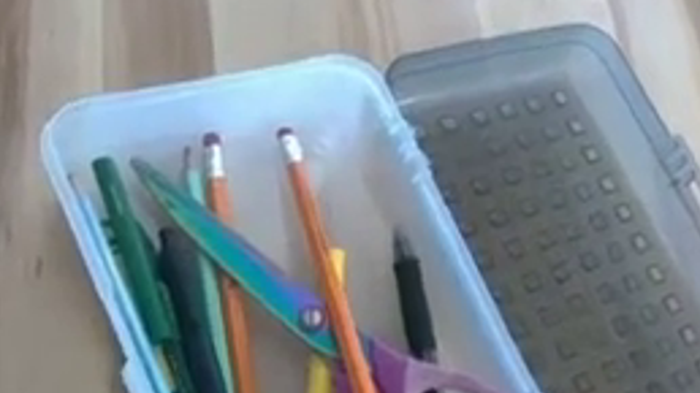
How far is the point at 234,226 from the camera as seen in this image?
0.351 meters

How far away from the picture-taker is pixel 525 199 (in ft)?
1.335

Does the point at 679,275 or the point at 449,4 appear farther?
the point at 449,4

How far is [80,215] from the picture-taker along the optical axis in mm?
313

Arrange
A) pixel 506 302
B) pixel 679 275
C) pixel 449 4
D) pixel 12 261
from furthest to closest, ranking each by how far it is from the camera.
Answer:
1. pixel 449 4
2. pixel 679 275
3. pixel 506 302
4. pixel 12 261

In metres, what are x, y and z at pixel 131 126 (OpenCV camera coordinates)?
(-0.077, -0.024, 0.340)

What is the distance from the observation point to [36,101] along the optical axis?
14.22 inches

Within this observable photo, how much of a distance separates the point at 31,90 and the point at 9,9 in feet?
0.122

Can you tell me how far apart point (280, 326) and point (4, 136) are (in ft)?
0.400

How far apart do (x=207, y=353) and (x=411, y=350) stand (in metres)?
0.080

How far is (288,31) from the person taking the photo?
0.417 meters

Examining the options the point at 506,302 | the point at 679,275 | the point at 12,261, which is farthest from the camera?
the point at 679,275

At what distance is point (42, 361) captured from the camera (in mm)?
312

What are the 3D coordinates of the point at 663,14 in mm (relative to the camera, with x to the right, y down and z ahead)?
(185, -107, 510)

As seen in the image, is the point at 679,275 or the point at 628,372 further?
the point at 679,275

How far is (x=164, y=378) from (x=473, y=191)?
16.3cm

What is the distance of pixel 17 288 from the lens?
12.69 inches

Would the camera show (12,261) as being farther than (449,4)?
No

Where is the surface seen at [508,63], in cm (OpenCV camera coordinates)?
(8.1, -6.6, 44.4)

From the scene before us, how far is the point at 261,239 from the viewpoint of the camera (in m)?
0.357

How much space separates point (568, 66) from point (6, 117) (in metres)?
0.260

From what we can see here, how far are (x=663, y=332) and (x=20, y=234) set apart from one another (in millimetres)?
272

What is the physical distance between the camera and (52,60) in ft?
1.219
